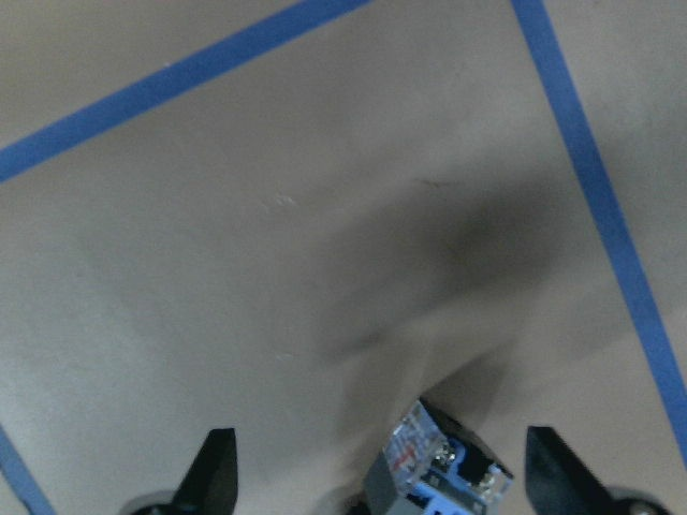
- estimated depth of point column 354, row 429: 19 cm
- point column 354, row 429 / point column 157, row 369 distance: 8 cm
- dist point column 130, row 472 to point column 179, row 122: 14 cm
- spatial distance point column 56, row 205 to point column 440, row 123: 14 cm
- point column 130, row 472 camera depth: 19 cm
